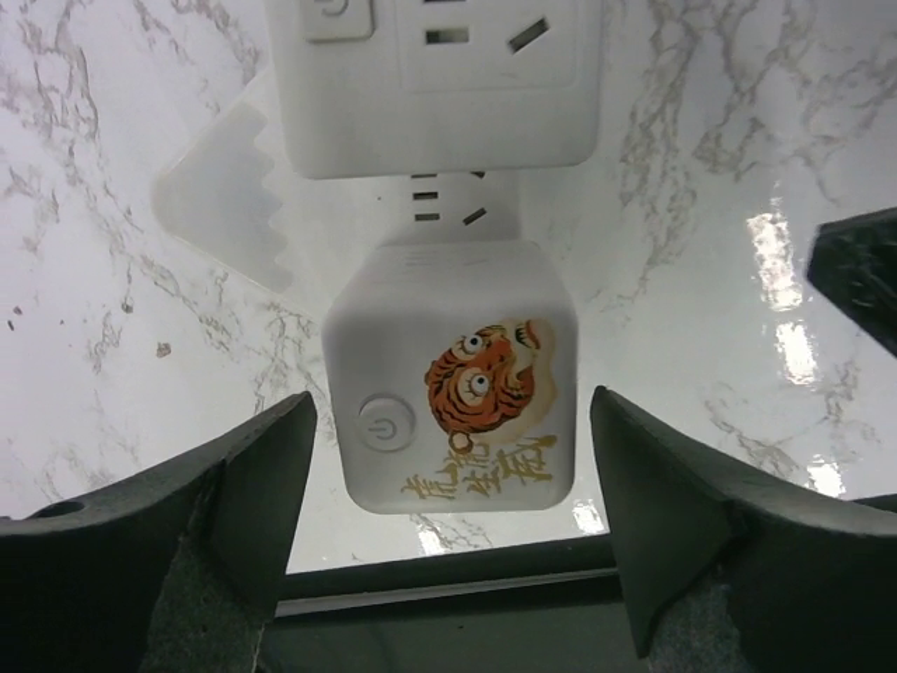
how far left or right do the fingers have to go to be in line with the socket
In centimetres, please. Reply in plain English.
Best guess: 0.2 centimetres left.
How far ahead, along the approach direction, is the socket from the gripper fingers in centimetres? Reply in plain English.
1.6 centimetres more.
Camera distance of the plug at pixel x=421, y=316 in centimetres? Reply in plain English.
Maybe 11.6 centimetres.
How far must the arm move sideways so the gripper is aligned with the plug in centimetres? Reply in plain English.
Roughly 0.6 centimetres left for the plug.
